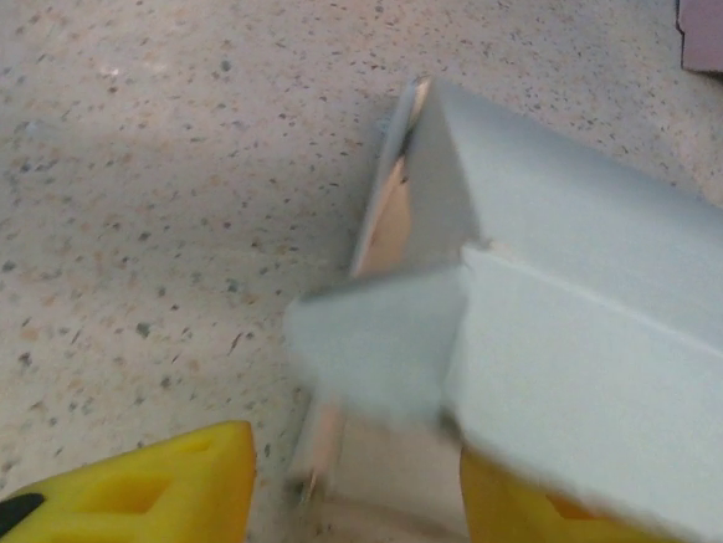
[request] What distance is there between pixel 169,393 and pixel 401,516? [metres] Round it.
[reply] roughly 0.07 m
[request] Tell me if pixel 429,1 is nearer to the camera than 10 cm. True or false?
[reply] False.
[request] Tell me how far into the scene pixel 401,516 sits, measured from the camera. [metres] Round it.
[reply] 0.13 m or so.
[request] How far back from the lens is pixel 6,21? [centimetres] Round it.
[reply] Pixel 6,21 sits about 16 cm away.
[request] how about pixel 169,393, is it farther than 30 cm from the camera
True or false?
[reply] False.
